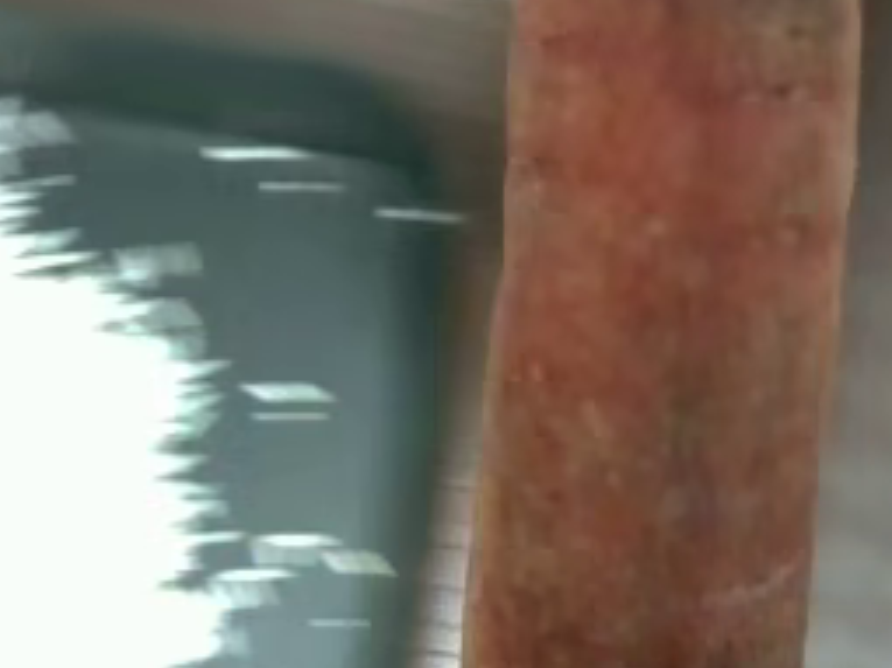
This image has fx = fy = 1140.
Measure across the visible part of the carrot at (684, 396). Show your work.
True size ≈ 2.2 cm
Opposite edges: (486, 381), (825, 408)
Apparent size = √((825 − 486)² + (408 − 381)²) = 340 px
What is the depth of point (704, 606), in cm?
6.9
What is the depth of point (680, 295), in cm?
6.7
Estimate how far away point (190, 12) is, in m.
0.21
